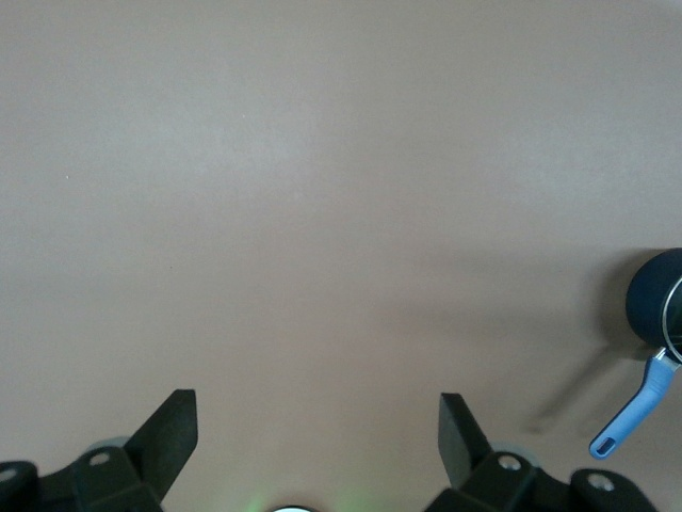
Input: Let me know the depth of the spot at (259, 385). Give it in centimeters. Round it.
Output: 67 cm
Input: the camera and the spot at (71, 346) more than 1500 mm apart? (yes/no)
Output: No
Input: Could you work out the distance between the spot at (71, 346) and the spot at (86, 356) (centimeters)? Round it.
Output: 3 cm
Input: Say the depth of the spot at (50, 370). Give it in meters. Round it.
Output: 0.68 m
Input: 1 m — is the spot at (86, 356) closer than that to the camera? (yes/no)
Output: Yes
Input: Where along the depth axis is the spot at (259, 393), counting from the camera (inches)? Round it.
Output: 26 in
